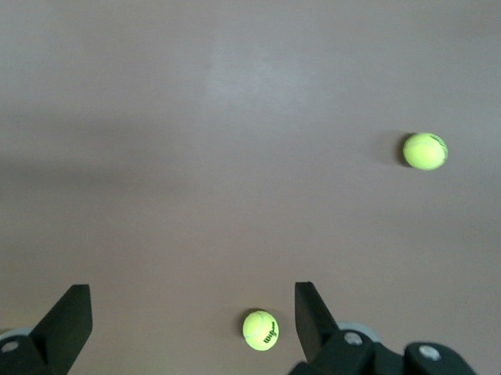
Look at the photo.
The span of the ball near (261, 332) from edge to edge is 6.5 centimetres.
